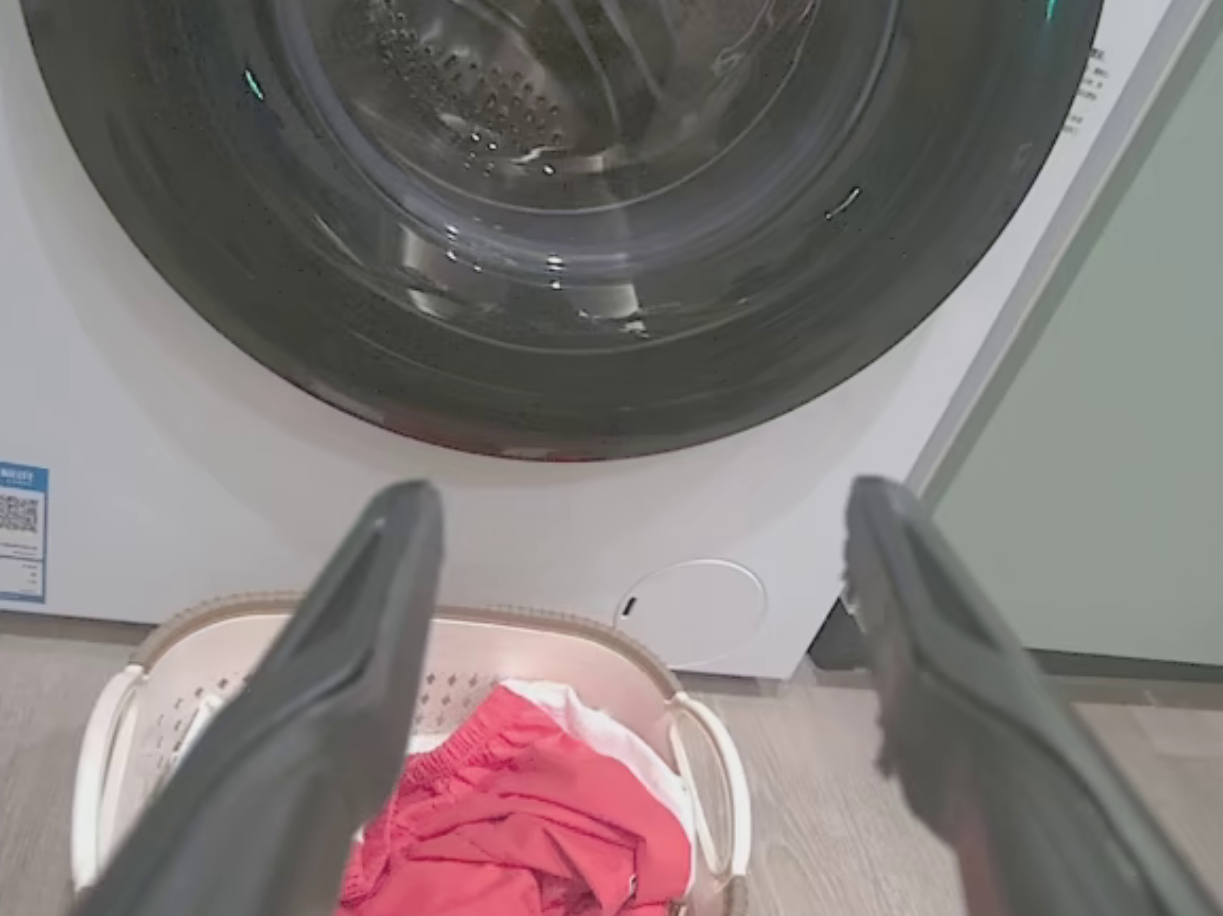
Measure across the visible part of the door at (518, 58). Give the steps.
True size ≈ 48.2 cm
Opposite edges: (41, 58), (1084, 58)
Size in the image = 1084 - 41 = 1043 px
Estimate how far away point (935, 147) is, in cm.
54.6
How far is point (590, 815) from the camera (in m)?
0.51
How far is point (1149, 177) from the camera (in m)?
0.62
